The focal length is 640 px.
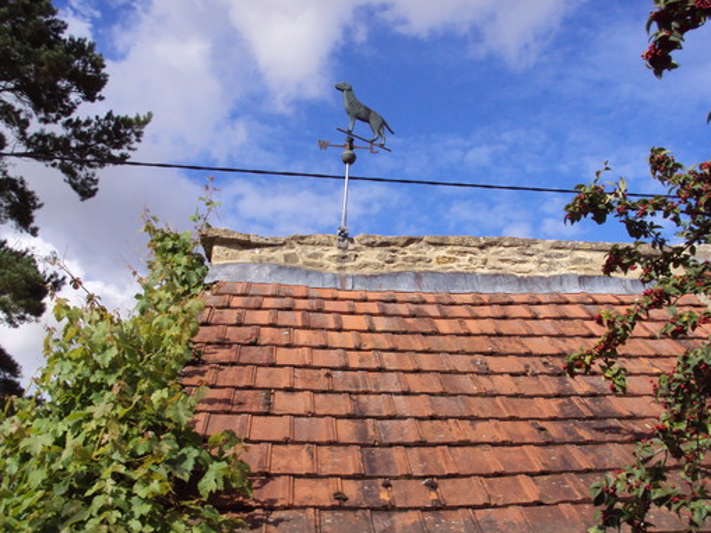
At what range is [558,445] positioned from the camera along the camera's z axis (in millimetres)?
3470

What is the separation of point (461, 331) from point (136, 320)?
2283 mm

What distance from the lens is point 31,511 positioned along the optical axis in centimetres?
265

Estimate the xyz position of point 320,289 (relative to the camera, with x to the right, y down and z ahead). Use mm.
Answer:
(-278, 185, 5103)

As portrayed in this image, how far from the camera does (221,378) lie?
3755mm

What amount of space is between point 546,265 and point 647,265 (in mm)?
2036

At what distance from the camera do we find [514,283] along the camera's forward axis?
5.39m

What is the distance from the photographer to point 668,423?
2.81 m

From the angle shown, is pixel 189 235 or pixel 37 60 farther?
pixel 37 60

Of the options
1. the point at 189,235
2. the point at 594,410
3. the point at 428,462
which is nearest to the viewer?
the point at 428,462

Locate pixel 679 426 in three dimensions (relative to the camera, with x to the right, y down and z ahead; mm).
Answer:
(1405, 695, 2789)

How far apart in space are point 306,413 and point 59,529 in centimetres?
138

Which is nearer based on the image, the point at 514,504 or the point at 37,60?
the point at 514,504

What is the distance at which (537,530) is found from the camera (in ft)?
9.33

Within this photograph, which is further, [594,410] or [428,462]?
[594,410]

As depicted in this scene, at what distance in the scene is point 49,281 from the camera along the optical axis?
11208mm

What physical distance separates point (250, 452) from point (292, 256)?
7.81ft

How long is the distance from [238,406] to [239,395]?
0.35 ft

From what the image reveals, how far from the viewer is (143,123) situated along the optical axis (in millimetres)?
12311

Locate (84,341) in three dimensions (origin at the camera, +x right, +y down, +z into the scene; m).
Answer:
(-1.32, 0.37, 3.12)

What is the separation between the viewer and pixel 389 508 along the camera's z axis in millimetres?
2900

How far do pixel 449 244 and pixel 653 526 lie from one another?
308 centimetres

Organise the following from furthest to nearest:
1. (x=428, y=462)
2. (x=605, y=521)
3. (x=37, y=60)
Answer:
(x=37, y=60) → (x=428, y=462) → (x=605, y=521)
